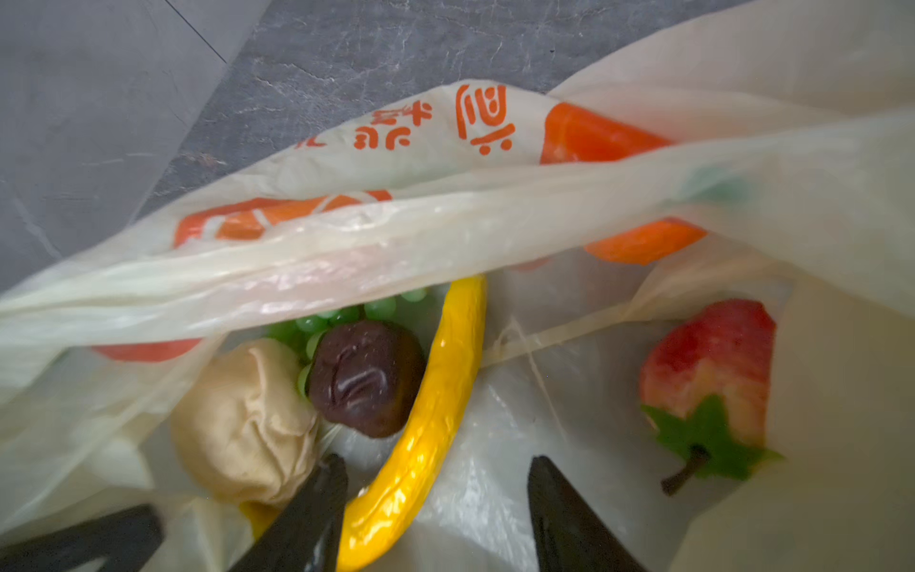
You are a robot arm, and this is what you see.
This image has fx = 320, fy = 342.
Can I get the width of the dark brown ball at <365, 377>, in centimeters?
5.3 centimeters

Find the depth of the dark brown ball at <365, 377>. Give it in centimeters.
14.8 centimeters

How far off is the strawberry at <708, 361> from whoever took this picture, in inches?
4.6 inches

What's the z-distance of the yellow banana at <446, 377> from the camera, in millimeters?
152 millimeters

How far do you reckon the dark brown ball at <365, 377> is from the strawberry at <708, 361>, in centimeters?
13.8 centimeters

